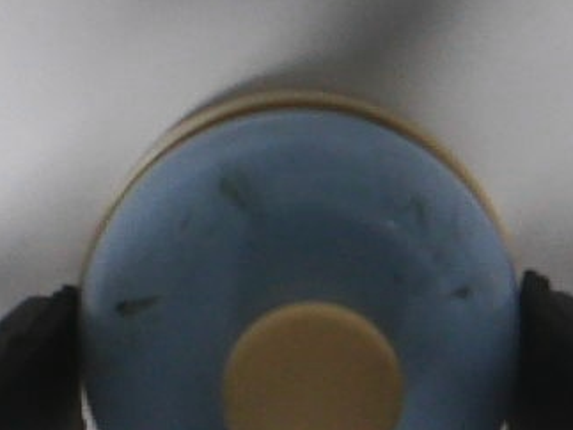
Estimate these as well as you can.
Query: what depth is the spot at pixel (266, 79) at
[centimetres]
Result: 13.4 centimetres
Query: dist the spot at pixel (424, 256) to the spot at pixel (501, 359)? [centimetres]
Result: 1.6 centimetres
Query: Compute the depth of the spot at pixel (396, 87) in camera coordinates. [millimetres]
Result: 134 millimetres
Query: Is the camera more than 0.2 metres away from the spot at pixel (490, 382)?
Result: nope
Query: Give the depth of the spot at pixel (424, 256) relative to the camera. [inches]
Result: 4.1 inches
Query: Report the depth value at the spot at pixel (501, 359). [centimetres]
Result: 10.7 centimetres
